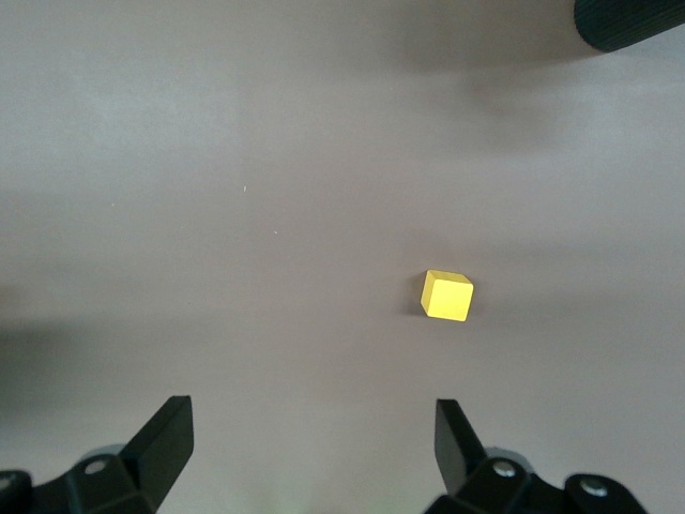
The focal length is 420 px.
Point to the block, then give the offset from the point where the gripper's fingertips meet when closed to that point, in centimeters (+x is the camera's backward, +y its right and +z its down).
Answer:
[445,297], offset (-33.4, 13.2, -1.3)

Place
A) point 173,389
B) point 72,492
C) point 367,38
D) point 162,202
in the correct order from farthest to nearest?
point 173,389, point 162,202, point 367,38, point 72,492

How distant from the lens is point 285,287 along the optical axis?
0.553 metres

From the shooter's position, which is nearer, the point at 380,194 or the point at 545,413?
the point at 380,194

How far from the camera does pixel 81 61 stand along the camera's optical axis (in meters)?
0.489

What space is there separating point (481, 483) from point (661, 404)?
0.664 meters

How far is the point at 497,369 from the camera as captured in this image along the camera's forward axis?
1.900 feet

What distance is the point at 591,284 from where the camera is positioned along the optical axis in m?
0.549

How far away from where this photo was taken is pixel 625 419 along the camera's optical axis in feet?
1.952

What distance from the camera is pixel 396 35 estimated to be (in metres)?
0.482

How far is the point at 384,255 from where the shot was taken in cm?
54.3

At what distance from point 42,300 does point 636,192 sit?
0.796 meters

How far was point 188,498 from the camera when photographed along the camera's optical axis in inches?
24.90

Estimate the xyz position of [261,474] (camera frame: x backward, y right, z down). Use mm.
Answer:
(-622, -126, 327)

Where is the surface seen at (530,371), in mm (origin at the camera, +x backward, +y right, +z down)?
(-579, 260, 158)

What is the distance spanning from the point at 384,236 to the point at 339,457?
13.37 inches

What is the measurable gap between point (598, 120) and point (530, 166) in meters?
0.096

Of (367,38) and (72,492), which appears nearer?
(72,492)
